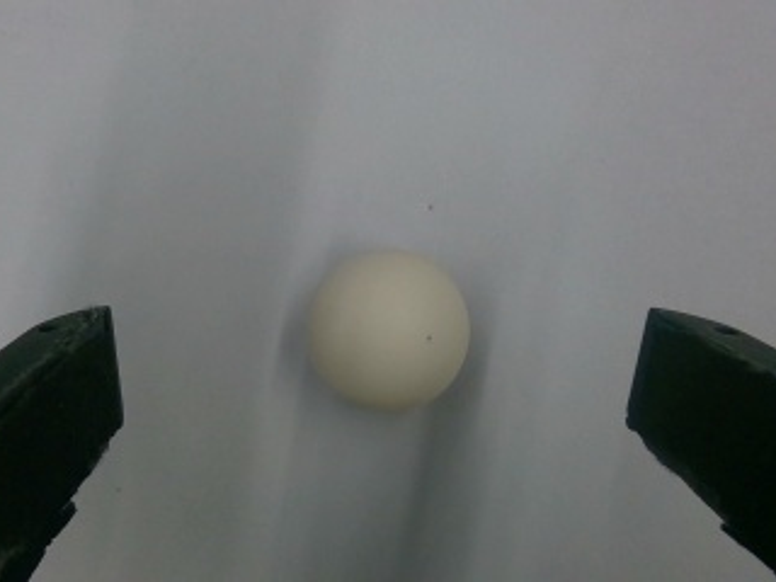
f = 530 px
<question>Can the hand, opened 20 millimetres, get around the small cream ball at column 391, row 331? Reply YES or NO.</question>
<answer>NO</answer>
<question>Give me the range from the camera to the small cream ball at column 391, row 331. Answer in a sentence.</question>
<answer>The distance from the camera to the small cream ball at column 391, row 331 is 116 millimetres.</answer>
